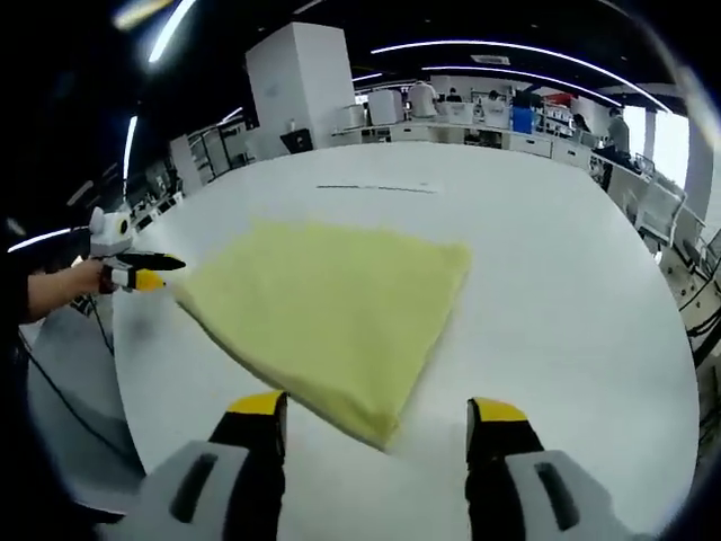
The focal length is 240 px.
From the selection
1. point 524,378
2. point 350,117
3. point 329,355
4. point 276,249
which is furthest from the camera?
point 350,117

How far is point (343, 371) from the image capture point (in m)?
0.164

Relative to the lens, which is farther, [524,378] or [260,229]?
[260,229]

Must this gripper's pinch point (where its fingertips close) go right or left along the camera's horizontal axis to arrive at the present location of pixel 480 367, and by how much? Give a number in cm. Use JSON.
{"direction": "right", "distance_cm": 6.6}

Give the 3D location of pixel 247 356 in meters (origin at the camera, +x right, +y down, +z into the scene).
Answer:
(-0.111, 0.063, 0.184)

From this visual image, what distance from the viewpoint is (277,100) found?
2.232 m

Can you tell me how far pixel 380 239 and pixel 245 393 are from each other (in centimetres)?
22.2

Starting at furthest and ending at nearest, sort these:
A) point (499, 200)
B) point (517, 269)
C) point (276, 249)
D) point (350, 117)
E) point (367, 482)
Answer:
point (350, 117) → point (499, 200) → point (276, 249) → point (517, 269) → point (367, 482)

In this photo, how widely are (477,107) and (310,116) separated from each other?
74.35 inches

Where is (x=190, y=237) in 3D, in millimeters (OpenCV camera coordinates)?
(-481, -131, 485)

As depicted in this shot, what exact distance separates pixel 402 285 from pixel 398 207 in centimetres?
19.5

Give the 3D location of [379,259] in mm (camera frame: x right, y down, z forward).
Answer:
(8, -28, 249)

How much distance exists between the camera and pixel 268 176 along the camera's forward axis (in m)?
0.794

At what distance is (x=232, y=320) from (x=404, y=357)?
18.2 cm

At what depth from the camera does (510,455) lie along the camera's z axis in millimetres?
52

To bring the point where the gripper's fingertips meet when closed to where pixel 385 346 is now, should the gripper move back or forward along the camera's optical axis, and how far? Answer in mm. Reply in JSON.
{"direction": "forward", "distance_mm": 46}

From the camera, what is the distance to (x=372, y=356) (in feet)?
0.555

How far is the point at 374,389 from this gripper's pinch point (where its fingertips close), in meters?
0.028

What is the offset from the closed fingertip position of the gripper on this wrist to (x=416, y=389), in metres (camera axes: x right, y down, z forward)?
(0.018, 0.014, 0.019)

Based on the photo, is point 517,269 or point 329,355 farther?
point 517,269

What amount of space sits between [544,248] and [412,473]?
28.0 cm

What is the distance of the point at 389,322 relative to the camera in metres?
0.188

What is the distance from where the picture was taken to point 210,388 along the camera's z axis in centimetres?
16.3

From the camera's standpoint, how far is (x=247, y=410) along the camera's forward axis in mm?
82

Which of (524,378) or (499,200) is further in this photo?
(499,200)

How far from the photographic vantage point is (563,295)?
0.574ft

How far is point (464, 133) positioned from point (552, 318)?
4.652 metres
